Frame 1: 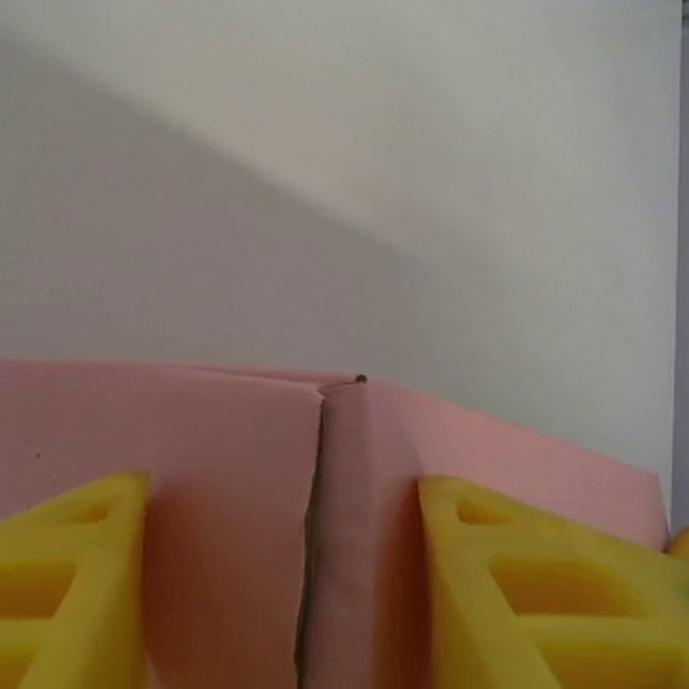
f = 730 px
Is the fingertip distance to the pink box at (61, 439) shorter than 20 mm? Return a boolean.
False

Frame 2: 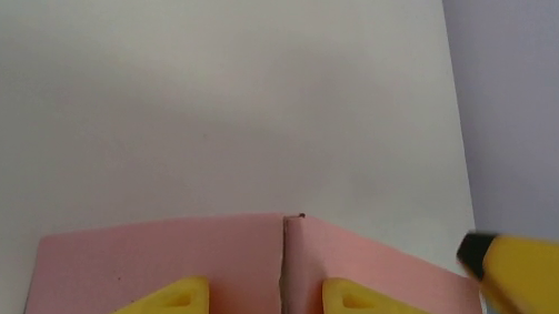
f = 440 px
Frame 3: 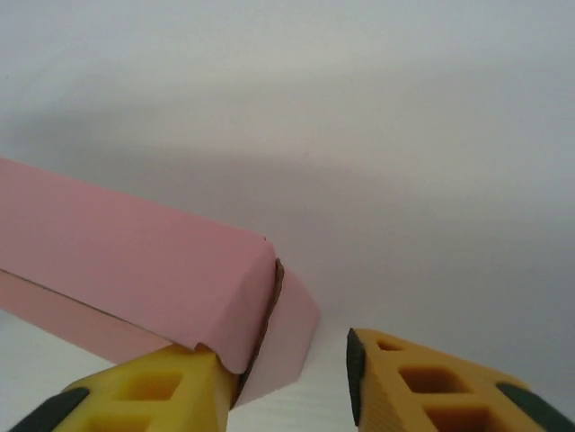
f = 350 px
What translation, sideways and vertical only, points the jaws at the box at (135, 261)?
42 mm to the left; 21 mm up.

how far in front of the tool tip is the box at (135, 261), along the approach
9 mm.

